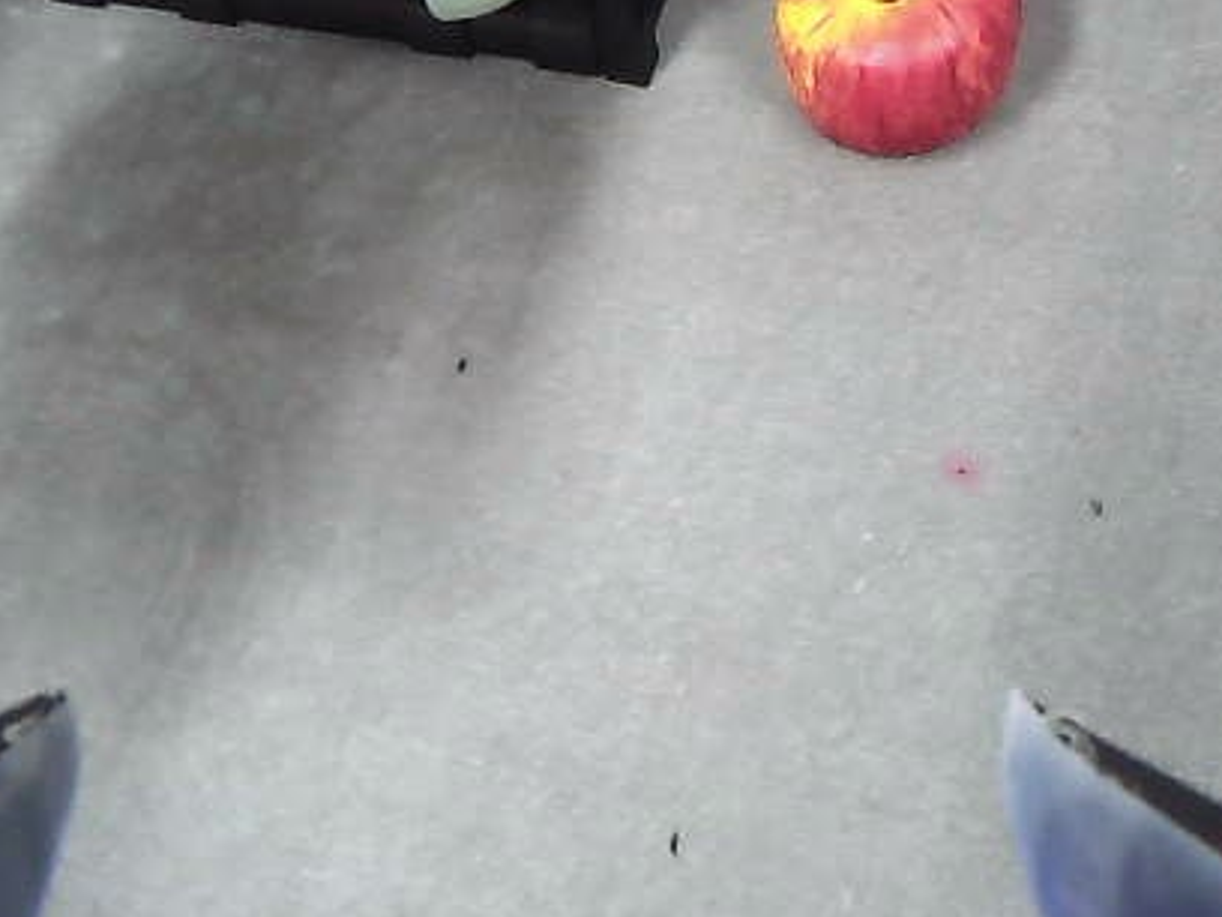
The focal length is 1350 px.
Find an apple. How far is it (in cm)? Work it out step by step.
Position in the image: (897, 1)
Edge pixels: (777, 22), (1019, 22)
Size in the image = 1019 − 777 = 242 px
Actual size ≈ 6.7 cm
Depth = focal length × actual size ÷ size in the image = 1350 × 6.7 ÷ 242 = 37.4 cm
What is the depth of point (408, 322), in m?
0.444
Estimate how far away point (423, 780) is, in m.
0.385
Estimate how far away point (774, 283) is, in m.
0.422
